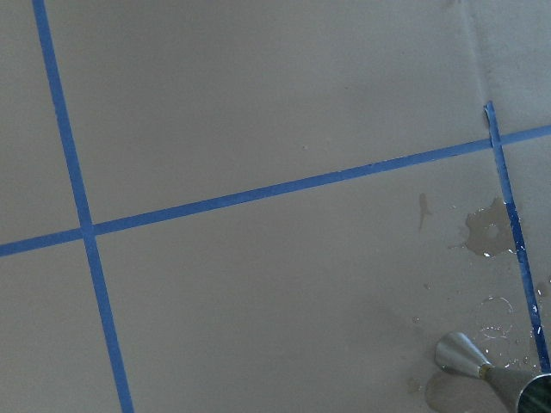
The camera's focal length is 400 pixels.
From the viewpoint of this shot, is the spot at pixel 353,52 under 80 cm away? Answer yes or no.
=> Yes
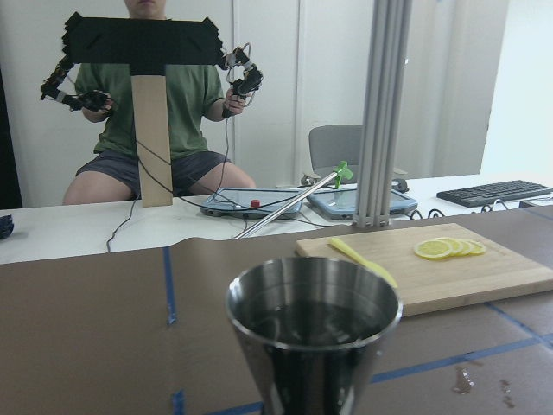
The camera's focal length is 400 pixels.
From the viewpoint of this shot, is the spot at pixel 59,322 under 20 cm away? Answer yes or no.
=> No
